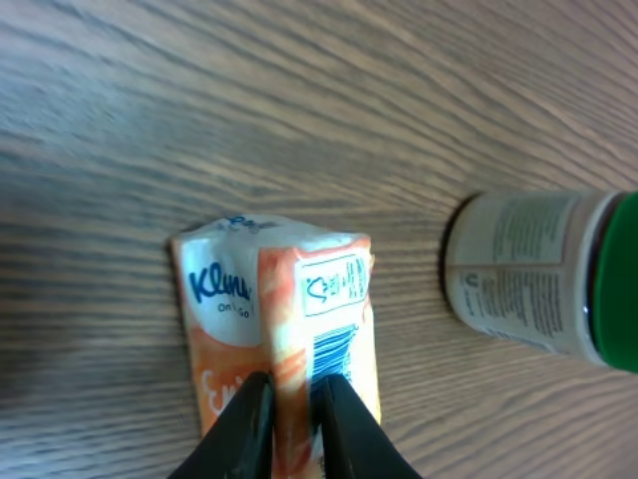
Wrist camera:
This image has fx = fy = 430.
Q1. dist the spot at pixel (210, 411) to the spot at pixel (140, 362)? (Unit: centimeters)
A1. Straight line: 2.4 centimeters.

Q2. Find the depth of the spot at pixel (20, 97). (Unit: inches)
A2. Somewhere near 3.8 inches.

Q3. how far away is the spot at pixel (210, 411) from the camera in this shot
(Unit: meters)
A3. Around 0.114 meters.

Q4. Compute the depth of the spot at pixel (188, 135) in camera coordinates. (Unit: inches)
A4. 4.8 inches, roughly.

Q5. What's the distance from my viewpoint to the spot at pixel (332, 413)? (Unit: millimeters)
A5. Somewhere near 74 millimeters.

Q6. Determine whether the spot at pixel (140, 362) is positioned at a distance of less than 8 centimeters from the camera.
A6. No.

